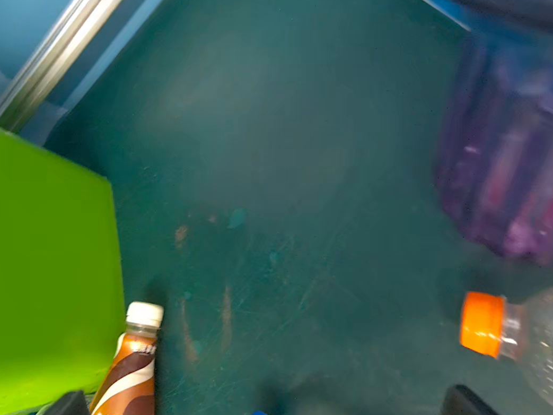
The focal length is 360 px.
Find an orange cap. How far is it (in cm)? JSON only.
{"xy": [482, 305], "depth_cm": 19.6}
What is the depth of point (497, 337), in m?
0.189
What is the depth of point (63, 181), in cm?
37.4
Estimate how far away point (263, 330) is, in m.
0.301
